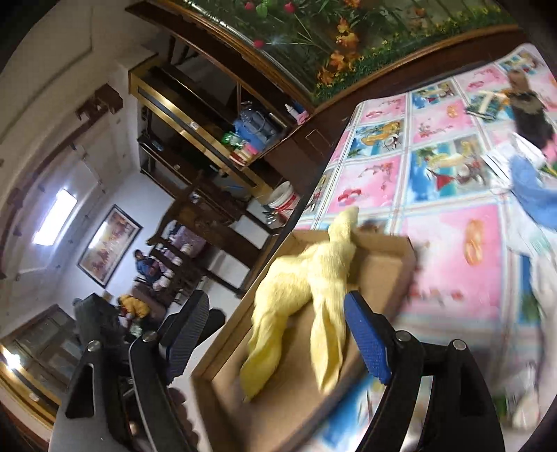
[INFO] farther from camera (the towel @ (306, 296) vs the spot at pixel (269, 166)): The spot at pixel (269, 166).
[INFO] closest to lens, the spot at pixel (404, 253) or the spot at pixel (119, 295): The spot at pixel (404, 253).
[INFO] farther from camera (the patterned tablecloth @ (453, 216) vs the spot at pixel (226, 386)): The spot at pixel (226, 386).
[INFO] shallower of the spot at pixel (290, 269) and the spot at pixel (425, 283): The spot at pixel (425, 283).
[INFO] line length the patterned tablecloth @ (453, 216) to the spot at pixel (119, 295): 484.5 centimeters.
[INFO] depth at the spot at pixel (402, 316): 16.0 centimeters.
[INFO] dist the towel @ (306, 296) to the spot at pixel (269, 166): 194.1 centimeters.
